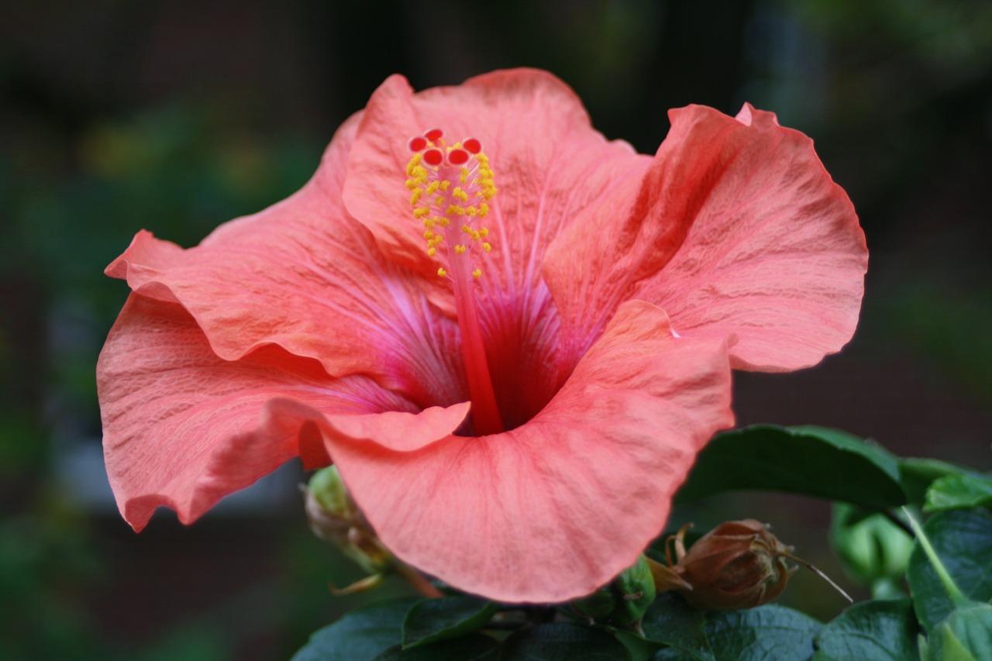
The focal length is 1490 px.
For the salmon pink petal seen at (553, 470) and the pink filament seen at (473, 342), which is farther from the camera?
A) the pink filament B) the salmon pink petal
A)

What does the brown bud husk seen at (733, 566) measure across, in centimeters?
1.5 cm

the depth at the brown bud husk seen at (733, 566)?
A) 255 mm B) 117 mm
A)

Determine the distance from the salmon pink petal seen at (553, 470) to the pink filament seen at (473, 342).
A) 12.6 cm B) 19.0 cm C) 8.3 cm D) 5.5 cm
D)

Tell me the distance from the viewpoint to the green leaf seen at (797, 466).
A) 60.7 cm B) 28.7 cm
B)

